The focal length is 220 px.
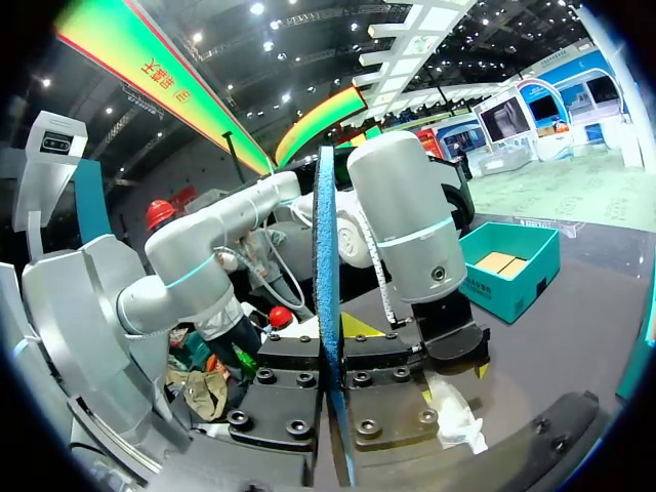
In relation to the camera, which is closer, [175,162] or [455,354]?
[455,354]

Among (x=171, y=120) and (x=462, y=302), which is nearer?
(x=462, y=302)

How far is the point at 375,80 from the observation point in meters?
5.782

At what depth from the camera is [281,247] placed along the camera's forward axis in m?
2.625

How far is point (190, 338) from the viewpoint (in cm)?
211.3

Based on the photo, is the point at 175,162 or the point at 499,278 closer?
the point at 499,278

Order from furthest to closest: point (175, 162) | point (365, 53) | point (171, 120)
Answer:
1. point (175, 162)
2. point (365, 53)
3. point (171, 120)

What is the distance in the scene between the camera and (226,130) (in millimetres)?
5581

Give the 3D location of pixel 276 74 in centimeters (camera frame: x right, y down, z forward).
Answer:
(-158.5, -452.1, 468.1)

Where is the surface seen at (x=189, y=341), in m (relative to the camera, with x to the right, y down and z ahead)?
(-1.815, 1.330, 2.062)

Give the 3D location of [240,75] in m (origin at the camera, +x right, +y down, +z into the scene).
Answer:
(-2.456, -4.268, 4.201)

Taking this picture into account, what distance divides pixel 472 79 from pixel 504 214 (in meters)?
6.965

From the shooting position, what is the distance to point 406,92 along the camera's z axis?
20.936ft

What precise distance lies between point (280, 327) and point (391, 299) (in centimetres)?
137.7

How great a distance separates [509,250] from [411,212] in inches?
29.72

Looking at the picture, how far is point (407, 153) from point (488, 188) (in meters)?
5.834

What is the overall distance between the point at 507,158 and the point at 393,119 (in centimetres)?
413.7

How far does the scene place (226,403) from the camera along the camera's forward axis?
1123 millimetres

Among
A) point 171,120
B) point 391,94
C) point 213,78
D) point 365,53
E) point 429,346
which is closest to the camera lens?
point 429,346

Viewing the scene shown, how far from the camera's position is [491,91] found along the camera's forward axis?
547.9 centimetres

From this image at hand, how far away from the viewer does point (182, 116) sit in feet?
13.788

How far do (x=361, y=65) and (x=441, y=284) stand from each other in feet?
24.349

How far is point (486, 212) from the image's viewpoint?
320.4cm
